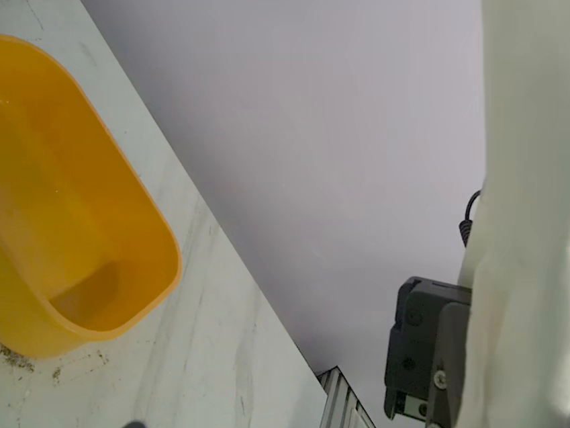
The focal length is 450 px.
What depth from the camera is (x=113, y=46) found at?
0.754 metres

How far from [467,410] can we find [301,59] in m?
0.629

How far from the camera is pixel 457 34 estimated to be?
60.8cm

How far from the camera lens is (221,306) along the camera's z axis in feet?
2.025

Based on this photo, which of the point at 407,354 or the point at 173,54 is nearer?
the point at 407,354

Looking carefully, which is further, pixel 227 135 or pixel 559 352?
pixel 227 135

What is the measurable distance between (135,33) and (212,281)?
0.379 metres

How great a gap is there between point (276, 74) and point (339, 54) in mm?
100

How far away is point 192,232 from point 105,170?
17.6 cm

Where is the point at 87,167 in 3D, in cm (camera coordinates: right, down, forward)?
(-18.5, -4.4, 48.8)

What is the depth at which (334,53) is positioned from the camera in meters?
0.664

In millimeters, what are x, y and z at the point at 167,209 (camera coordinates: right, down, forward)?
(-141, -7, 618)

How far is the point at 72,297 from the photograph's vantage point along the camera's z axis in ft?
1.461

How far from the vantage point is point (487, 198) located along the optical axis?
0.098 m

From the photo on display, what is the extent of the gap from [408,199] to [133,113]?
0.409 meters

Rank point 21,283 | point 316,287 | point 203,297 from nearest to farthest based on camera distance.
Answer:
point 21,283
point 203,297
point 316,287

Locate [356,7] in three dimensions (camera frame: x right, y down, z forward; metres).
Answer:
(0.105, -0.281, 0.637)

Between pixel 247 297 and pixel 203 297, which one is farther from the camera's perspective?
pixel 247 297

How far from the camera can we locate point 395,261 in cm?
73.1

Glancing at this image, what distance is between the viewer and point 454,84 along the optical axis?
62.8 cm

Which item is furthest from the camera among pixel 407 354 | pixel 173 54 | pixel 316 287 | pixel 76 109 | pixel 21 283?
pixel 316 287

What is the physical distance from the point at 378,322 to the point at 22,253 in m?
0.526

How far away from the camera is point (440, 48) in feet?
2.034
